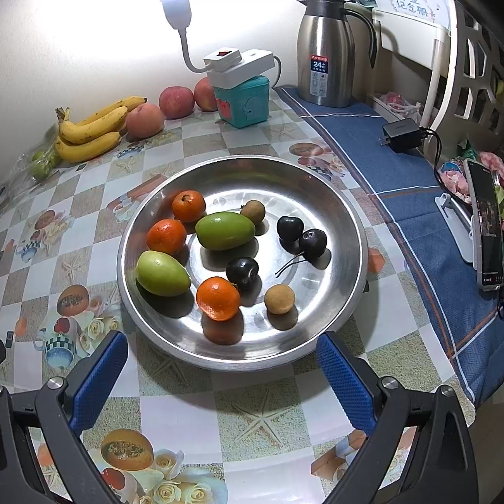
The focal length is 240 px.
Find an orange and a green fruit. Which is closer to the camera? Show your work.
Orange: pixel (218, 298), depth ≈ 18.1 cm
Green fruit: pixel (222, 230), depth ≈ 21.4 cm
Compare the depths: 18.1 < 21.4
Closer: orange
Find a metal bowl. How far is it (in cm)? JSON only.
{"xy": [328, 286], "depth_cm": 19.9}
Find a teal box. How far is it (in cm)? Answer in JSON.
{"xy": [244, 106], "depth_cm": 31.7}
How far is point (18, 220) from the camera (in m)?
0.351
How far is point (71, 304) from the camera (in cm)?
23.6
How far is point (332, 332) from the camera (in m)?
0.101
